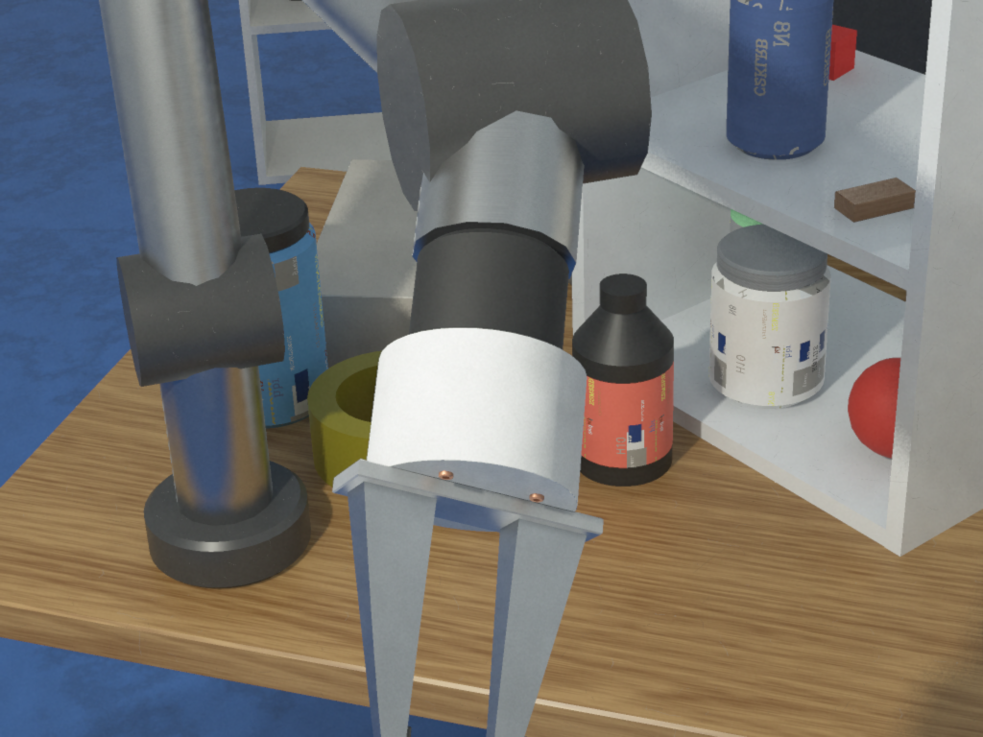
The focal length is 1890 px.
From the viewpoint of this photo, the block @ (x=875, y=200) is 111.7 cm away.
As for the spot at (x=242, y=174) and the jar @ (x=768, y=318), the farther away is the spot at (x=242, y=174).
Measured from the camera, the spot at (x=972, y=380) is 112.8 cm away.
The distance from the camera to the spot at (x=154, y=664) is 113.4 cm.
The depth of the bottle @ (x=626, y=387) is 119.1 cm.
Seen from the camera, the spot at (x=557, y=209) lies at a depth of 66.8 cm.
